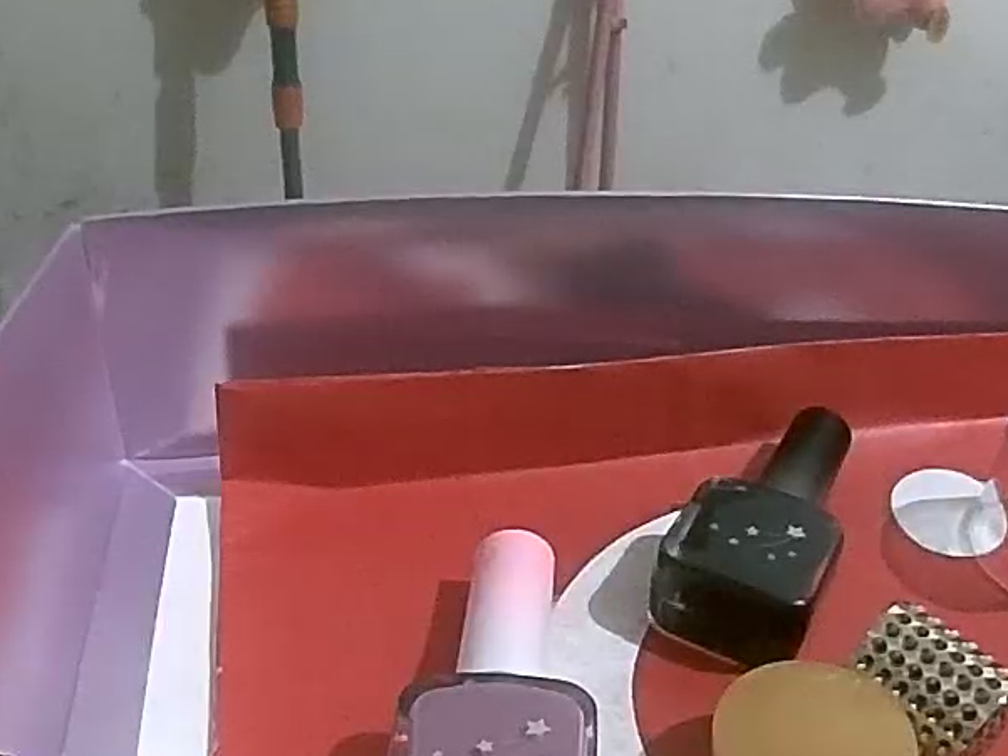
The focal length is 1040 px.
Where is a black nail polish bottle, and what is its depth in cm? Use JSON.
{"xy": [737, 577], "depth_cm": 20.0}
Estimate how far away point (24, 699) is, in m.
0.18
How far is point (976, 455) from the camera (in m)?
0.26
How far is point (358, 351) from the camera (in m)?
0.25
